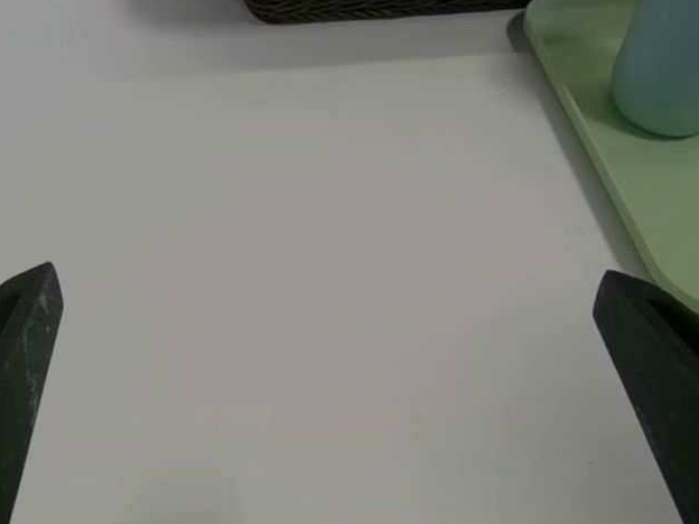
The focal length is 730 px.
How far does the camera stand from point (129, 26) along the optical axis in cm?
49.1

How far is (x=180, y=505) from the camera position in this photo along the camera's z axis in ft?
0.901

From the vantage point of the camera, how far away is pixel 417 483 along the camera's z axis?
28.8 centimetres

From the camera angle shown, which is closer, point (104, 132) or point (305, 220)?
point (305, 220)

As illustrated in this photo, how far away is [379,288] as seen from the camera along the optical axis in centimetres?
35.2

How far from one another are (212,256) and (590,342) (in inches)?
7.22

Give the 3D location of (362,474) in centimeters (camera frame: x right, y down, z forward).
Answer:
(0.5, 8.6, 28.9)

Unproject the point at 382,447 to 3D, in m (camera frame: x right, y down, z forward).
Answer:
(0.013, 0.077, 0.297)

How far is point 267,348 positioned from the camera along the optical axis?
12.83 inches

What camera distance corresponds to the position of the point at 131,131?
420 millimetres

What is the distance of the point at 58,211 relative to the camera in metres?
0.376

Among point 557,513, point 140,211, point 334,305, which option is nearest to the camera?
point 557,513

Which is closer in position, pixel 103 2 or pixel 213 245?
pixel 213 245

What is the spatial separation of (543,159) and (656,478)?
0.189m

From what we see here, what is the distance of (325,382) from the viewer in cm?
31.6

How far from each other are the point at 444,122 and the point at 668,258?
0.472 feet

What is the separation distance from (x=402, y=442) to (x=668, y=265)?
0.164 metres

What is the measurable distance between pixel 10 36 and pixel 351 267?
0.995ft

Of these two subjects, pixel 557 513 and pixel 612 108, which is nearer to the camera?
pixel 557 513

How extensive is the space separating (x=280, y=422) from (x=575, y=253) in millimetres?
173

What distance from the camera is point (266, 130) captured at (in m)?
0.425

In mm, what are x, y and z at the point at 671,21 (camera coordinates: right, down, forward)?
(157, -118, 383)

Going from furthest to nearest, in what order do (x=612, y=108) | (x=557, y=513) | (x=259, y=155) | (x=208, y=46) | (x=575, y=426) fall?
(x=208, y=46) → (x=612, y=108) → (x=259, y=155) → (x=575, y=426) → (x=557, y=513)
